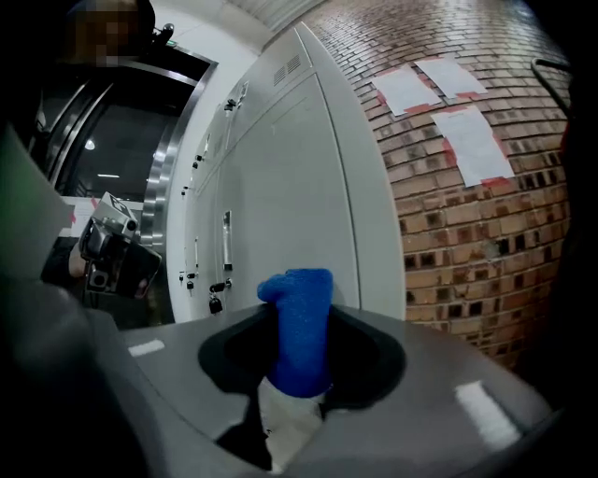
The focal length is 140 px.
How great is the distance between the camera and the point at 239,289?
21.4 cm

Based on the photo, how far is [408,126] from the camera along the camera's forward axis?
369 millimetres

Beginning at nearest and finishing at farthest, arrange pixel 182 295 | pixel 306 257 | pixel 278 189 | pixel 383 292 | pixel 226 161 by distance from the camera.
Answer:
1. pixel 383 292
2. pixel 306 257
3. pixel 278 189
4. pixel 226 161
5. pixel 182 295

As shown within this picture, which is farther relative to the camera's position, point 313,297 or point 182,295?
point 182,295

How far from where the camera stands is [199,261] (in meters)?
0.40

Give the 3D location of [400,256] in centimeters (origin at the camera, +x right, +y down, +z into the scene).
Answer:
(6.6, 1.3, 8.2)

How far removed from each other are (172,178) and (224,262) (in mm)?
838

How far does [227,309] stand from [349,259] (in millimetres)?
268

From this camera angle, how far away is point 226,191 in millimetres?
262

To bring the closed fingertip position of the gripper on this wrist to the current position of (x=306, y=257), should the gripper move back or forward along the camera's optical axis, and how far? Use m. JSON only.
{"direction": "forward", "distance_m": 0.027}

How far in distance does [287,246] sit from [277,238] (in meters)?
0.02

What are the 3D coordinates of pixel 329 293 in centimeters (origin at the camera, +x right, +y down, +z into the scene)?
(2.1, 4.0, 9.4)

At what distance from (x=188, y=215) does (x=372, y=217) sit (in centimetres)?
79.7

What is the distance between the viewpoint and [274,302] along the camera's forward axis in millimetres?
96

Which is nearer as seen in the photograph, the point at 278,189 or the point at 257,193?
the point at 278,189

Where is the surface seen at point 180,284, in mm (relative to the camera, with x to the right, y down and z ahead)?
(-632, 256, 599)

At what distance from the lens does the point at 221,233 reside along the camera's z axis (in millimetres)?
265

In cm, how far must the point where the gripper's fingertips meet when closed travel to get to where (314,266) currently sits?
3.8

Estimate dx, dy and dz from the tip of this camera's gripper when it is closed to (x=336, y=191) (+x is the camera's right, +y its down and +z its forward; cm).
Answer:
(3.8, -9.1, 0.9)

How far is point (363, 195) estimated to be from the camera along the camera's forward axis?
100mm

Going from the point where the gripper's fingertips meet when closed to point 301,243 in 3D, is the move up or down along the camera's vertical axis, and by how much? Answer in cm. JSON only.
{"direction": "up", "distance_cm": 4.6}

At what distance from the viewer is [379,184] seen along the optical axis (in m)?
0.09

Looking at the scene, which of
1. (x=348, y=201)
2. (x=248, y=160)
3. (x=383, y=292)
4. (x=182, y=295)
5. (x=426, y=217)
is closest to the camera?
(x=383, y=292)

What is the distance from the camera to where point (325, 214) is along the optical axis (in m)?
0.12

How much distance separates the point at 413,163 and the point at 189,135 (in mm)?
1290

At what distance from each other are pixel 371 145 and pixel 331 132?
48 mm

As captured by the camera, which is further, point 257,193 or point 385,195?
point 257,193
